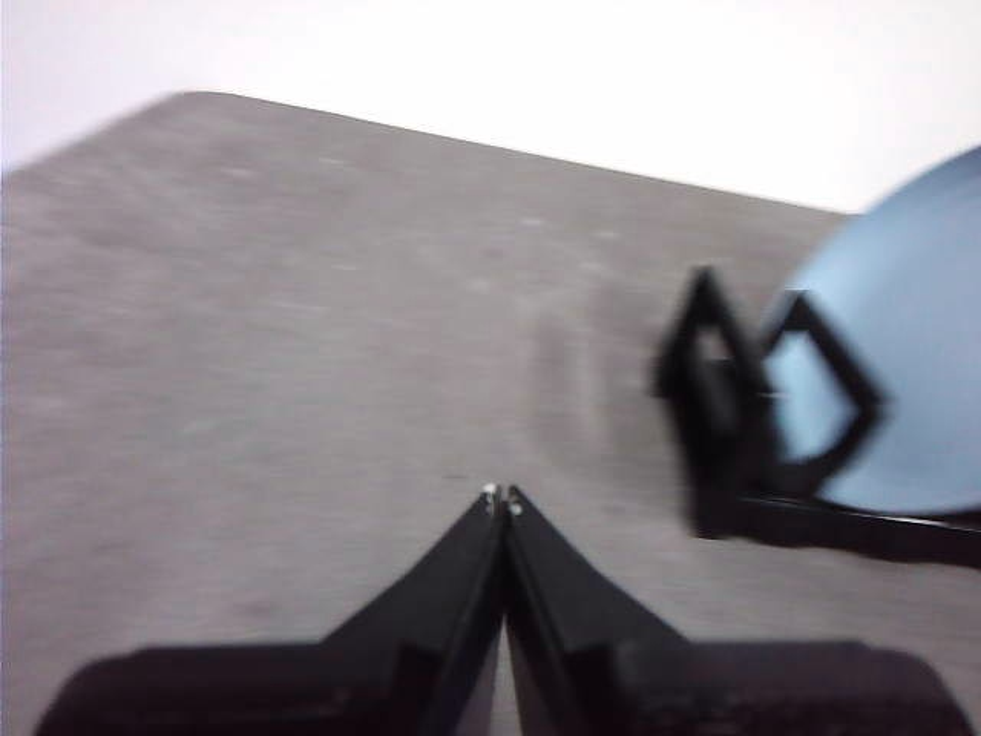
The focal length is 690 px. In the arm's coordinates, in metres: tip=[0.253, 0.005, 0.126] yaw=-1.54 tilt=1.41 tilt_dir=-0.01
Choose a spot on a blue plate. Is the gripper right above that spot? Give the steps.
Blue plate: pixel (897, 361)
Spot straight below the gripper: below the image
Gap right in the image ≈ 0.212 m
Gap up in the image ≈ 0.205 m
Image right, in the arm's axes = (cos(yaw), sin(yaw)) = (cos(-1.54), sin(-1.54)) = (0.031, -1.000)
Image up, in the arm's axes = (-sin(yaw), cos(yaw)) = (1.000, 0.031)
Move = gap right · image right + gap up · image up = 0.212 · (0.031, -1.000) + 0.205 · (1.000, 0.031) = (0.212, -0.206) m
Goal = tip + move = (0.253, 0.005) + (0.212, -0.206) = (0.465, -0.201) m
Length of the move = √(0.212² + (-0.206)²) = 0.296 m
Lined up (within 0.02 m)? 0.296 ≥ 0.02, so no
